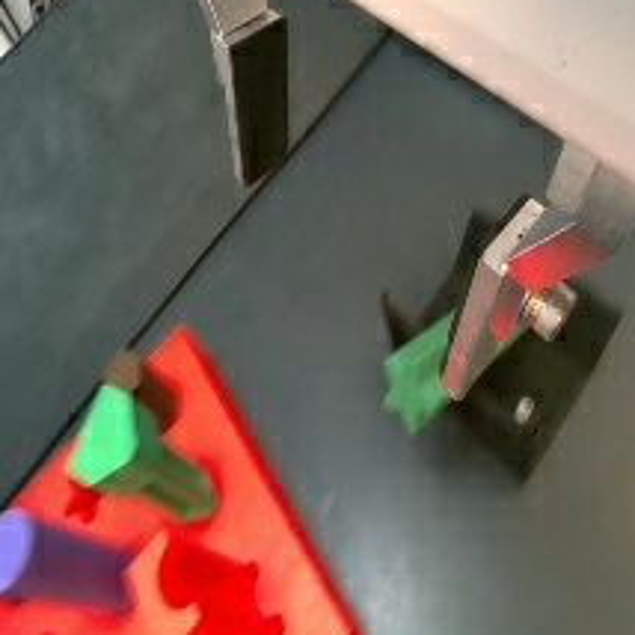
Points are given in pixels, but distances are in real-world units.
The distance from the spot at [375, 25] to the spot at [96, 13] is 28.0cm.
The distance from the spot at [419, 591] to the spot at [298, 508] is 10.1cm.
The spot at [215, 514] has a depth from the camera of 31.9cm.
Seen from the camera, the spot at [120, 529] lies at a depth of 33.5cm.
